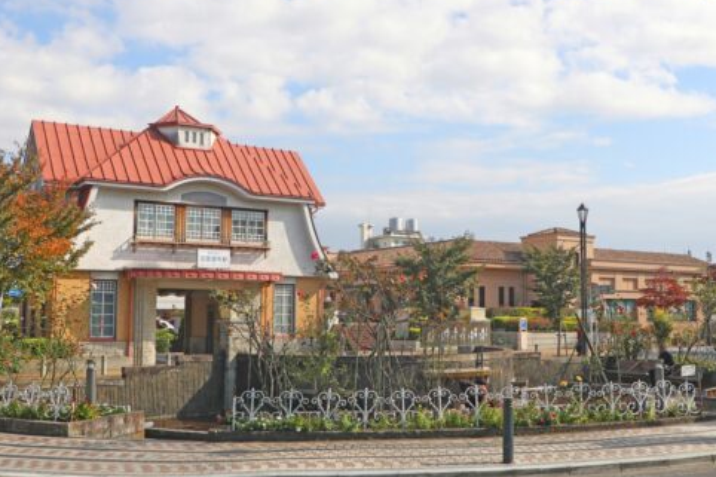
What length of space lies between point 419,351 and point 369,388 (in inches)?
89.5

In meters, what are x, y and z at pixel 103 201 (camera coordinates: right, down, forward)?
(-8.83, -1.29, 31.78)

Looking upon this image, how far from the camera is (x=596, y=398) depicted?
16.6 metres

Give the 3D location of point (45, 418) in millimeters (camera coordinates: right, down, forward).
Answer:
(-4954, 2860, 14597)

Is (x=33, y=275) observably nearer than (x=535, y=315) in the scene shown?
Yes

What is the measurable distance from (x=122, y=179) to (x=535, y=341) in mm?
17700

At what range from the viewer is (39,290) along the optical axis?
1066 inches

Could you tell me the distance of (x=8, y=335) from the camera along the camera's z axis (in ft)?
60.2

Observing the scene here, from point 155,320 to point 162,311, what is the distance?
131ft

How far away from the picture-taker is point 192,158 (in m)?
34.6

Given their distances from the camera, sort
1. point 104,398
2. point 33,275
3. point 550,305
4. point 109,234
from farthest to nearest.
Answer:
point 550,305 → point 109,234 → point 33,275 → point 104,398

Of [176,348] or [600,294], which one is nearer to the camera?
[176,348]

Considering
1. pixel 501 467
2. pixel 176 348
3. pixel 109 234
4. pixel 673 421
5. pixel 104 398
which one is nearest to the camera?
pixel 501 467

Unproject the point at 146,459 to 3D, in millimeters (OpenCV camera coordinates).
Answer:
(-2710, 2849, 11716)

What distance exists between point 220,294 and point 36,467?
7376 mm

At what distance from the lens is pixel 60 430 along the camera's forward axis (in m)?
13.9

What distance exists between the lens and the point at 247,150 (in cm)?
3605

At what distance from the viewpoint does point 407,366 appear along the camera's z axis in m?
17.1

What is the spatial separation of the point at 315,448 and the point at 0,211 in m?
14.4

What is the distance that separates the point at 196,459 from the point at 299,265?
23528 millimetres

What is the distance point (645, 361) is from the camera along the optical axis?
2055 centimetres

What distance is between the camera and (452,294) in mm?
45751

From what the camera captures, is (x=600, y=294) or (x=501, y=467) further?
(x=600, y=294)
